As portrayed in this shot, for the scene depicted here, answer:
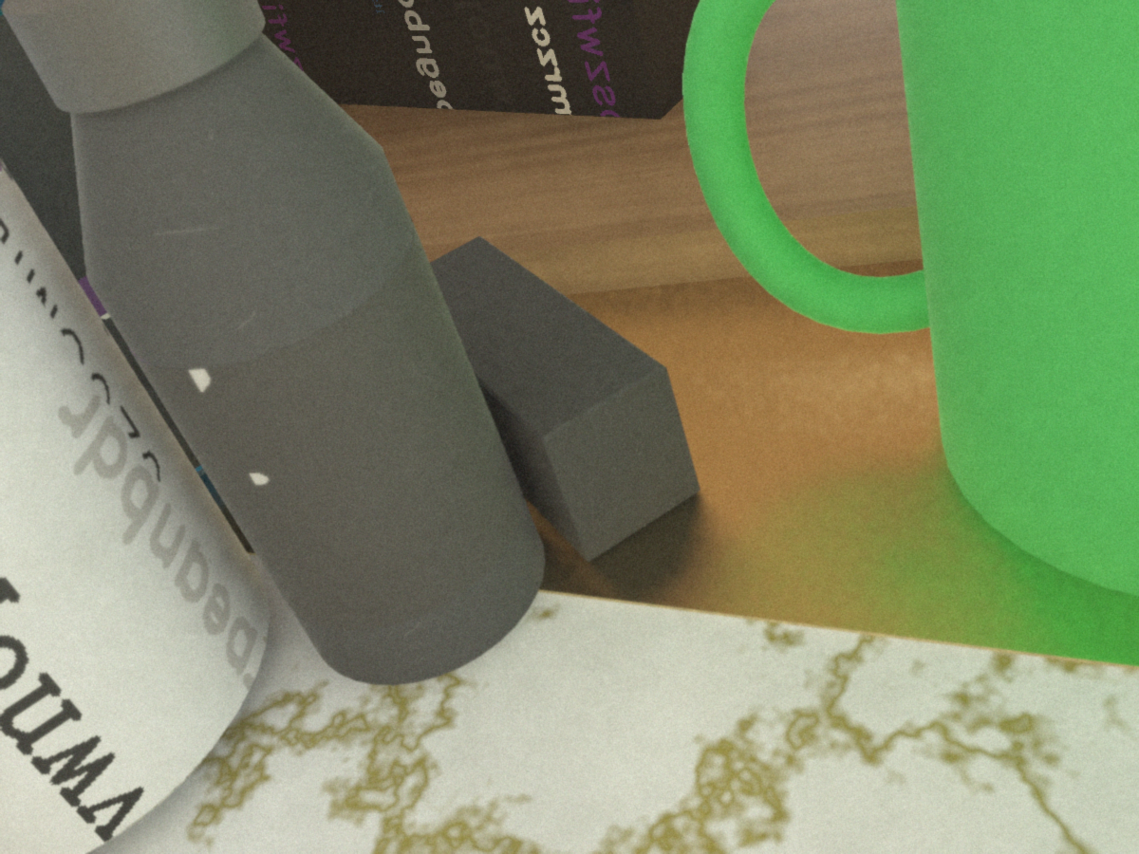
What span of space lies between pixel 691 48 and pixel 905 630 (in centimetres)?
9.7

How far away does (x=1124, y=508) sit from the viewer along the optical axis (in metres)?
0.17

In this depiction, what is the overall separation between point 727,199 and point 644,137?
0.397 ft

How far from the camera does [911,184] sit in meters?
0.26

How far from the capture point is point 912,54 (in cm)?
16.1

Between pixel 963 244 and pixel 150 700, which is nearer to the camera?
pixel 963 244

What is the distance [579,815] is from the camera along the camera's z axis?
7.01 inches

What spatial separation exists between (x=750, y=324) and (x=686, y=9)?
0.351 feet

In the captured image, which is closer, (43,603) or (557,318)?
(43,603)

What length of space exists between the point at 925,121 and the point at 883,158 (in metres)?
0.11

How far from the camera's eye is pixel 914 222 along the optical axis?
0.842 ft

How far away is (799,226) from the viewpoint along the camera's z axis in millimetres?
264

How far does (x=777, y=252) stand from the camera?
20.6 centimetres

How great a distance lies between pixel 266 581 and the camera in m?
0.24

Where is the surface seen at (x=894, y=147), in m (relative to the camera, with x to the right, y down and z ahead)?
(0.075, -0.065, 0.275)

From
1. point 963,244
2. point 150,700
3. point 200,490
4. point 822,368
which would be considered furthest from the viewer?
point 822,368

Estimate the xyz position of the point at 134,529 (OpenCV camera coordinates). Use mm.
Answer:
(-67, 16, 184)

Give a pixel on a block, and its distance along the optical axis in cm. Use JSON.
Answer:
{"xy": [568, 400], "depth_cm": 20.5}
